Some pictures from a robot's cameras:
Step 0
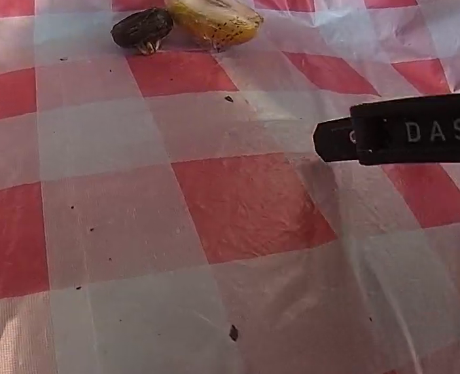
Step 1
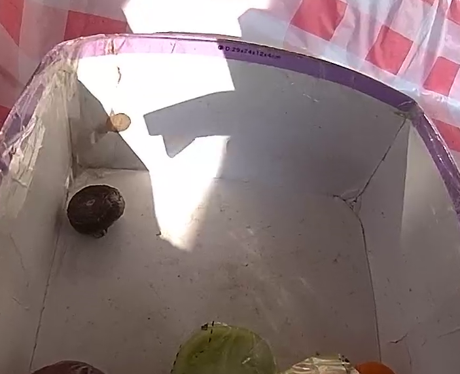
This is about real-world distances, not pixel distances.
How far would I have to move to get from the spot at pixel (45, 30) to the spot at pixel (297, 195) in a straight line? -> 25.4 cm.
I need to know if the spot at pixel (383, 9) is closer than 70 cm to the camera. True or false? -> True.
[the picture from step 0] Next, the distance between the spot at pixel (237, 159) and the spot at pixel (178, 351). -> 9.8 cm.
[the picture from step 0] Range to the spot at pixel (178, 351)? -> 11.8 cm.
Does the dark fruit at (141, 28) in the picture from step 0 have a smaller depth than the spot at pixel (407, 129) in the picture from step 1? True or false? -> True.
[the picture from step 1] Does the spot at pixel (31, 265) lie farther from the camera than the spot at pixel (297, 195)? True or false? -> False.
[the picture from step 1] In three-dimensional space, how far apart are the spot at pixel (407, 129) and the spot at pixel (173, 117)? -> 17.0 cm.
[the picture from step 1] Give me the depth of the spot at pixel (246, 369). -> 20.0 cm.
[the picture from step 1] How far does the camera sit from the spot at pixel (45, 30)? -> 30.6 cm.
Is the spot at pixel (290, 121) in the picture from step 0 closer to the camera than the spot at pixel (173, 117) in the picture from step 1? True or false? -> True.
